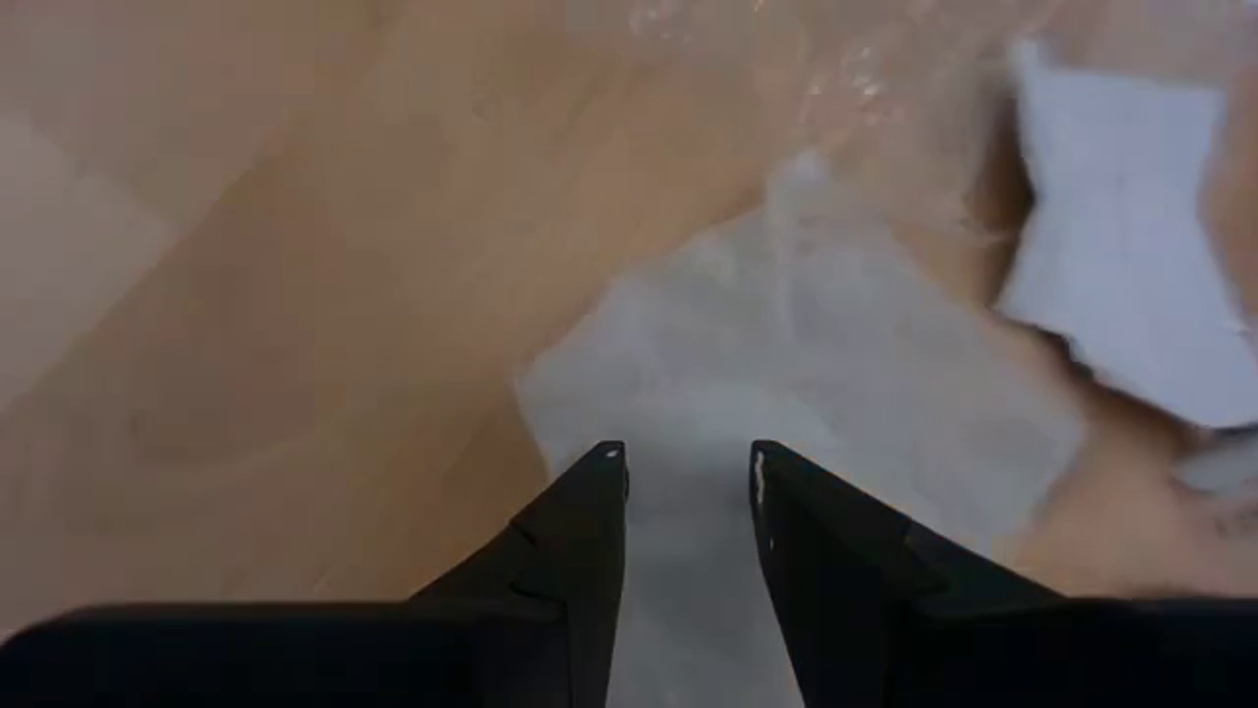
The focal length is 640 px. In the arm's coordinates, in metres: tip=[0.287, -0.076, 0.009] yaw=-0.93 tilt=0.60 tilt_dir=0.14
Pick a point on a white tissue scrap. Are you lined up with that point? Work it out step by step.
White tissue scrap: pixel (789, 374)
Going straight down, the gripper lands at: (682, 471)
Offset right in the picture ≈ 0.021 m
Offset up in the picture ≈ 0.018 m
Picture right, in the arm's axes = (cos(yaw), sin(yaw)) = (cos(-0.93), sin(-0.93)) = (0.598, -0.802)
Picture up, in the arm's axes = (-sin(yaw), cos(yaw)) = (0.802, 0.598)
Move = offset right × picture right + offset up × picture up = 0.021 × (0.598, -0.802) + 0.018 × (0.802, 0.598) = (0.027, -0.006) m
New position = tip + move = (0.287, -0.076) + (0.027, -0.006) = (0.314, -0.082) m
Length of the move = √(0.027² + (-0.006)²) = 0.028 m
Lined up (within 0.02 m)? 0.028 ≥ 0.02, so no
